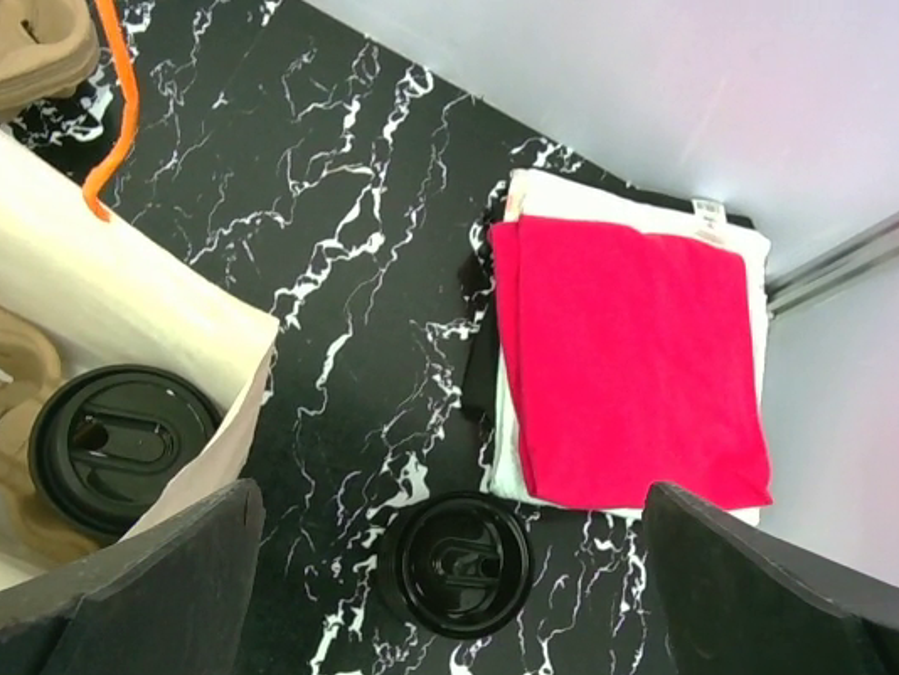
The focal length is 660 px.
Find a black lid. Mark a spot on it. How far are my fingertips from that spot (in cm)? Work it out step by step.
Where the fingertips would meet: at (451, 497), depth ≈ 14.9 cm
Black lid: at (122, 428), depth ≈ 31.1 cm
Ahead = object depth - fingertip depth = 31.1 - 14.9 = 16.2 cm
Right of the fingertips ≈ -15.8 cm
Down from the fingertips ≈ -1.1 cm
Straight-line distance = √(ahead² + right² + down²) = √(16.2² + (-15.8)² + (-1.1)²) = 22.7 cm
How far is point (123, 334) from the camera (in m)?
0.310
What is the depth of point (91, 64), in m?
0.429
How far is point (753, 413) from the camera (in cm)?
54.2
